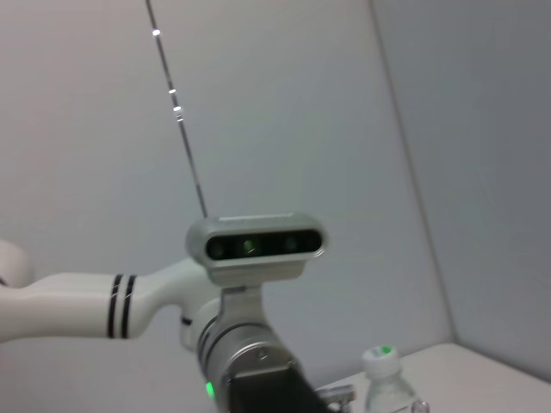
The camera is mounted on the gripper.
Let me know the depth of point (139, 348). 82.9 cm
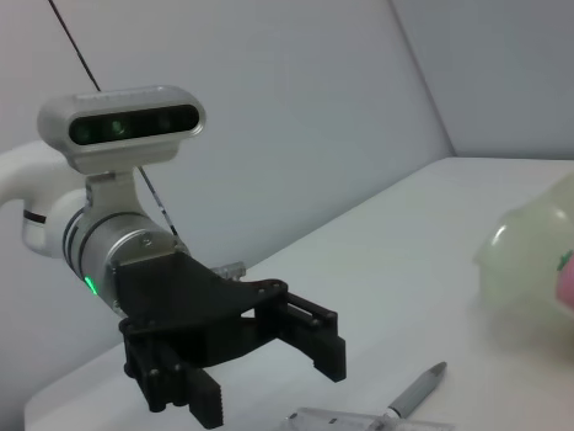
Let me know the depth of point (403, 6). 91.5 cm
